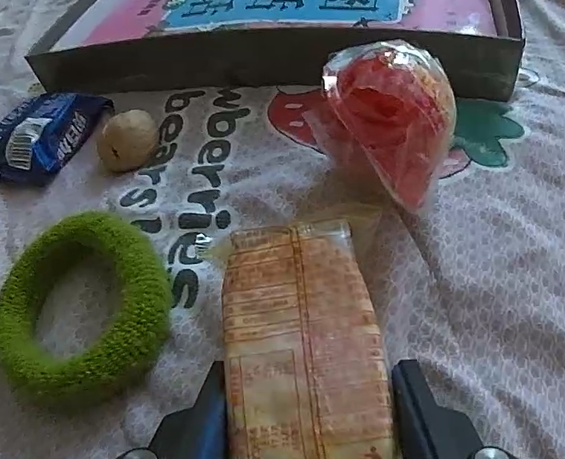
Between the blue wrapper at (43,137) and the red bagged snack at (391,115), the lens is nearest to the red bagged snack.
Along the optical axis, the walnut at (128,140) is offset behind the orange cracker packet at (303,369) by 4.4 inches.
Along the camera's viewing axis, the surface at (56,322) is 6.4 inches out.
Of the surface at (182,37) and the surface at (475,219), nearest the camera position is the surface at (475,219).
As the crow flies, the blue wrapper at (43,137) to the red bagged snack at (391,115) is 7.4 inches.
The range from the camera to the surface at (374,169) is 5.6 inches.
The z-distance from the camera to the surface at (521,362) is 4.8 inches.
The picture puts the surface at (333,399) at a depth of 3.8 inches.
